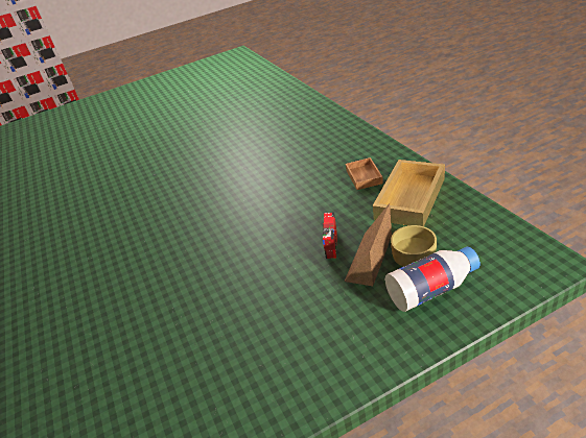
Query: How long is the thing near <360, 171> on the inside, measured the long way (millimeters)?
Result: 60
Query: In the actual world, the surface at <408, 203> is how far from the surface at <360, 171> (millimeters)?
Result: 129
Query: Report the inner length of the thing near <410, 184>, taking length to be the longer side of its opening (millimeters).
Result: 114
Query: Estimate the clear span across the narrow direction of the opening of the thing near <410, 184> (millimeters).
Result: 60
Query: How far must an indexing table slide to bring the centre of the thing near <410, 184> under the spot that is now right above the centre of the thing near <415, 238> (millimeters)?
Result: 126
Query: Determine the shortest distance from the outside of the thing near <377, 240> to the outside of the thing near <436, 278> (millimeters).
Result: 22
